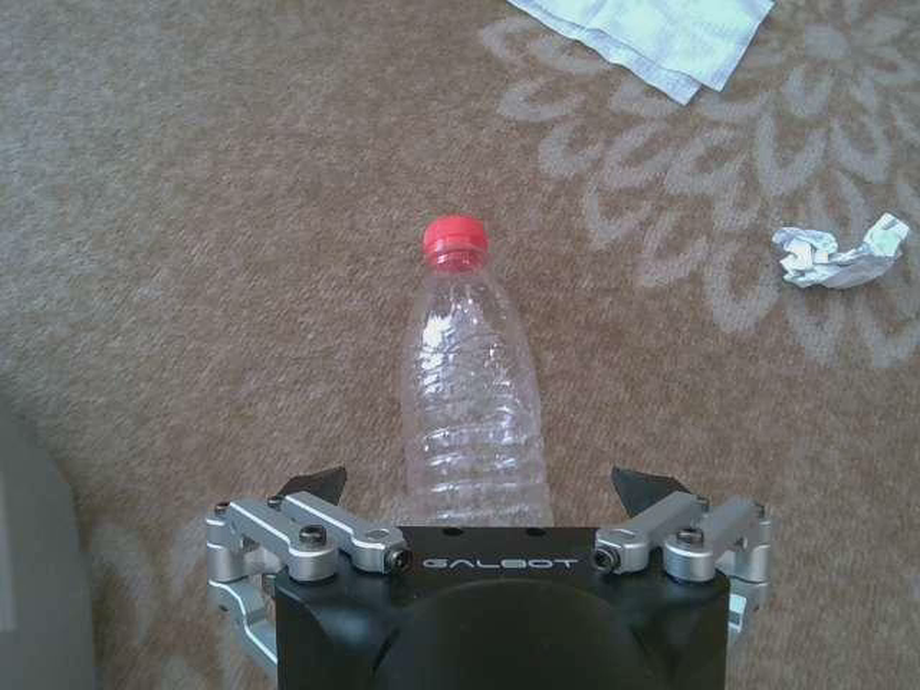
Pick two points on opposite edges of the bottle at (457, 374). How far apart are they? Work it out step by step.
Real size: about 6.2 cm
Edge pixels: (401, 379), (532, 368)
Apparent size = sqrt((532 - 401)^2 + (379 - 368)^2) = 131 px
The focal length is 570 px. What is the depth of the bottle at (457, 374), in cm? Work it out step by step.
Distance = focal length * real size / apparent size = 570 * 6.2 / 131 = 27.0 cm
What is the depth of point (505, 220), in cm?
32.7
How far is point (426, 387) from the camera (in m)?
0.257
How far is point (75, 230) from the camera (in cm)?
32.2
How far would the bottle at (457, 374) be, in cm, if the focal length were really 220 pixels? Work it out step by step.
Distance = focal length * real size / apparent size = 220 * 6.2 / 131 = 10.4 cm
